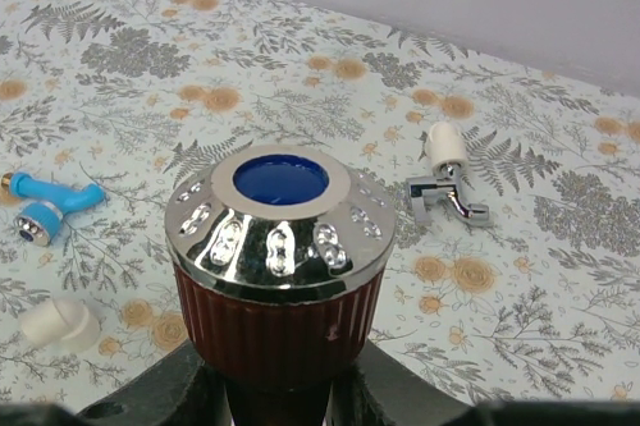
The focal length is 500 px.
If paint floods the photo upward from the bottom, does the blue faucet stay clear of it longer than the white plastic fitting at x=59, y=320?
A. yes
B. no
A
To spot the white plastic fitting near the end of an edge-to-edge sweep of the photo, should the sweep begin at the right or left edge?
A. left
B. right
B
